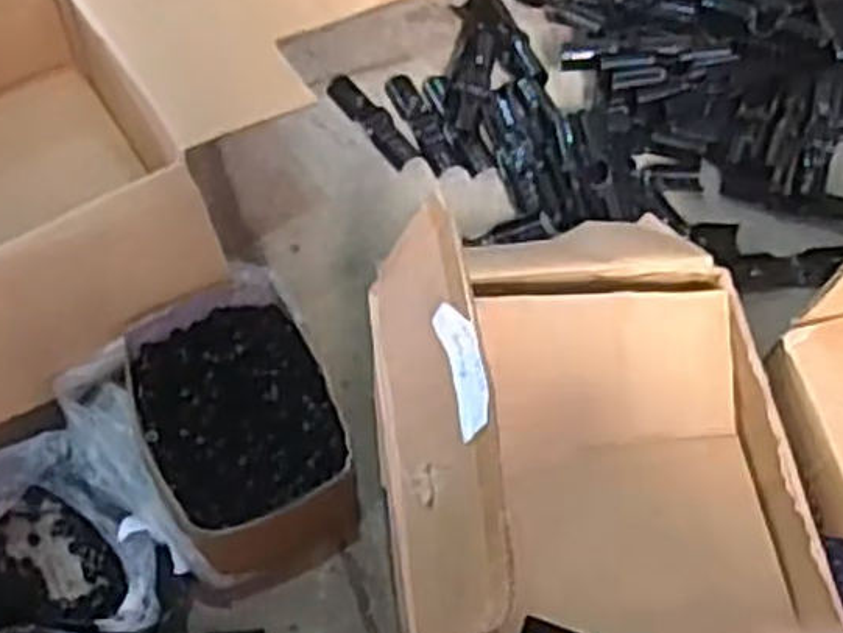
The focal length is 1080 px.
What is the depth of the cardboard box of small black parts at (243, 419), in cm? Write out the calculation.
Edges: (189, 301), (316, 565)
Real span ≈ 24.1 cm
Span in pixels = √((316 - 189)² + (565 - 301)²) = 293 px
Depth = focal length · real span / span in pixels = 1080 · 24.1 / 293 = 88.8 cm
